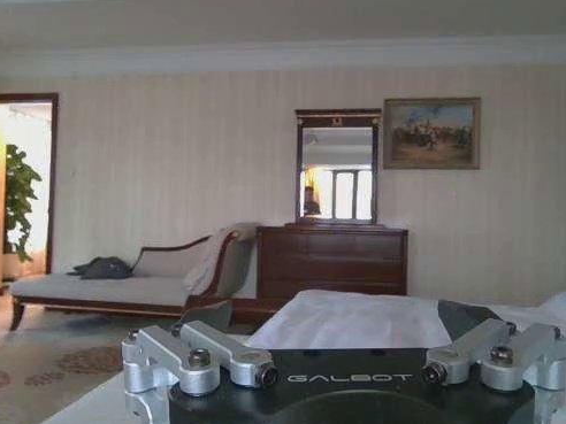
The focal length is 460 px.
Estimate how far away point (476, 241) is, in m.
3.77
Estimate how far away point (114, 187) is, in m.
4.19
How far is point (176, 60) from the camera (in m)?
4.14
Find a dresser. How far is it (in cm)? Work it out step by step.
Position in the image: (353, 257)
Endpoints: (258, 261), (406, 261)
Size in pixels = 406 - 258 = 148 px
Real size ≈ 113.8 cm
Distance from the camera = focal length × real size / size in pixels = 460 × 113.8 / 148 = 353.7 cm
